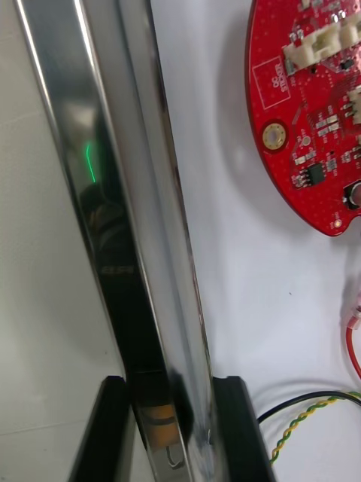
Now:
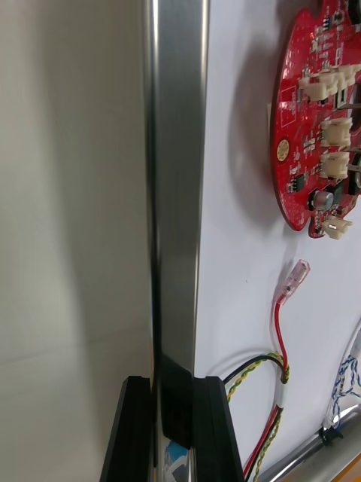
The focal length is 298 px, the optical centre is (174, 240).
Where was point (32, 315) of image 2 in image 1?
out of view
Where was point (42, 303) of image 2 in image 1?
out of view
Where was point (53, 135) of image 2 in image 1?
out of view
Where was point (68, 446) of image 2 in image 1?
out of view
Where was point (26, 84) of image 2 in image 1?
out of view
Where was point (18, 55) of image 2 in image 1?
out of view
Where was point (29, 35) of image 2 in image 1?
out of view
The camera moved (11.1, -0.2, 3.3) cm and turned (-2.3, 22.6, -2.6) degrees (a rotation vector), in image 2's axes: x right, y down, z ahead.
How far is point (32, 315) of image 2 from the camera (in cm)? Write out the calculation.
Same point in image 1: out of view, so can't triangulate
Depth by eye ≈ 11.3 cm
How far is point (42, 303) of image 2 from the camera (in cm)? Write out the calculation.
Same point in image 1: out of view, so can't triangulate
Depth by eye ≈ 11.3 cm
